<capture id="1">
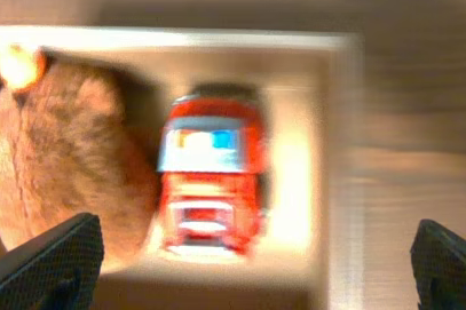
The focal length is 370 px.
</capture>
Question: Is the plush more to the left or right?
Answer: Left

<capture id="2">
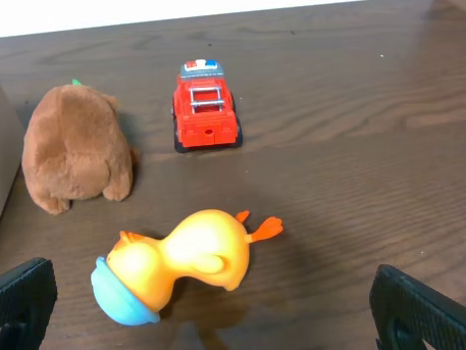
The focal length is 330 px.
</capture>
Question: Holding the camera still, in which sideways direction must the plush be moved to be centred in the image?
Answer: Right

